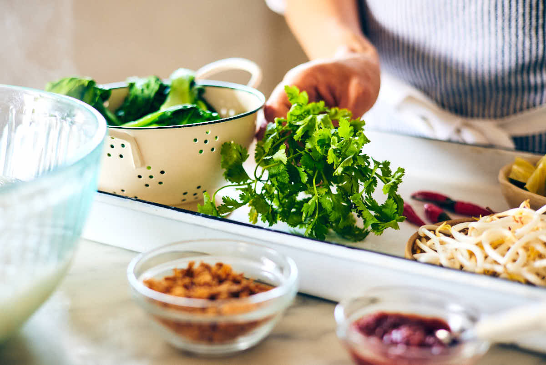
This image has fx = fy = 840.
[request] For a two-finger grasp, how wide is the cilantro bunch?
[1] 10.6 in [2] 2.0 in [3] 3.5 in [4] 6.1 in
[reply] 4
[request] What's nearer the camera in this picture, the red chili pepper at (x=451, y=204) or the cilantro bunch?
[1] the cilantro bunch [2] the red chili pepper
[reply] 1
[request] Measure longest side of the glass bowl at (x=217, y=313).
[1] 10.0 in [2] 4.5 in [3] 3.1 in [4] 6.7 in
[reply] 2
